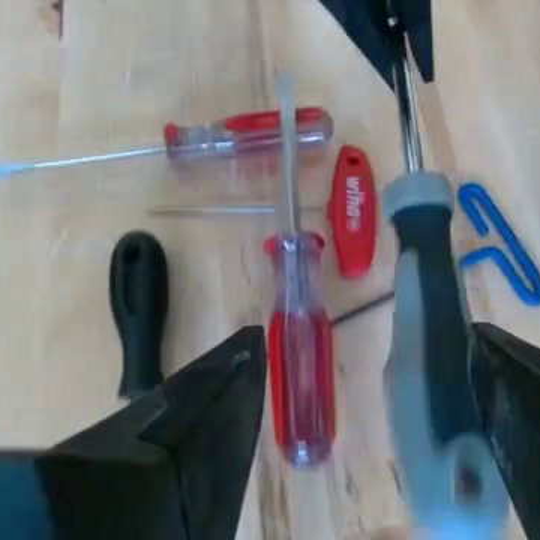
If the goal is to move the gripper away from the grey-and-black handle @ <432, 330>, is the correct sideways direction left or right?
Left
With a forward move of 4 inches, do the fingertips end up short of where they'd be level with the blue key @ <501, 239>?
Yes
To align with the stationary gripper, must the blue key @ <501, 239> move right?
No
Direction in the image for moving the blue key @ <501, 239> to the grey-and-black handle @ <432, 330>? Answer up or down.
Down
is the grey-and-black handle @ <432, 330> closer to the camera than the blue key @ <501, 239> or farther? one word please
Closer
